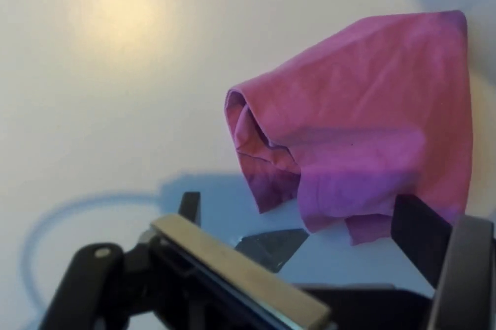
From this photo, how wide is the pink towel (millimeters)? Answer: 181 mm
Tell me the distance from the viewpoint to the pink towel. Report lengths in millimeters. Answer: 253 mm
